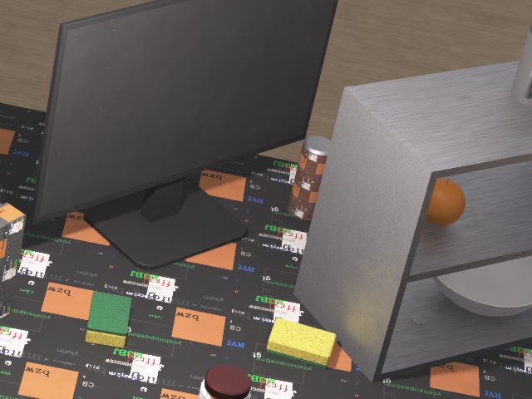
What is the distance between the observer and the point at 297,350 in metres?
2.917

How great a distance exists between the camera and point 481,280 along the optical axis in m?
3.160

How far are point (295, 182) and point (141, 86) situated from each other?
15.35 inches

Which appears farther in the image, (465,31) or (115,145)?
(465,31)

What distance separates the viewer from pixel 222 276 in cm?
306.7

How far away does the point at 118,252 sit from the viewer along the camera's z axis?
3.067m

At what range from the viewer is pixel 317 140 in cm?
318.6

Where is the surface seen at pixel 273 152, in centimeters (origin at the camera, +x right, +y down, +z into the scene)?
(1.8, -10.8, 464.8)

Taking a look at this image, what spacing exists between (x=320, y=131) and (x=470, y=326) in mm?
1747

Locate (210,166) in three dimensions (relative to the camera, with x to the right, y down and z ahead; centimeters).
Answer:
(-8.6, -5.1, 313.8)

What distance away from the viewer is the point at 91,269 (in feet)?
9.900

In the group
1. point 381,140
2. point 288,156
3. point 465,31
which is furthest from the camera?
point 465,31

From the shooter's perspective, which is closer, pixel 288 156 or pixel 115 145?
pixel 115 145

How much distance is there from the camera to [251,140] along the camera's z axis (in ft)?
10.401

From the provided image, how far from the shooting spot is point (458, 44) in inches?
206.74

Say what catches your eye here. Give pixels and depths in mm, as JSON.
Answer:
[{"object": "sponge", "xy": [301, 343], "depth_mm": 2925}]

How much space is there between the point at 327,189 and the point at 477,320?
33.5cm

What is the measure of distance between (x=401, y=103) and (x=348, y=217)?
18.4 centimetres
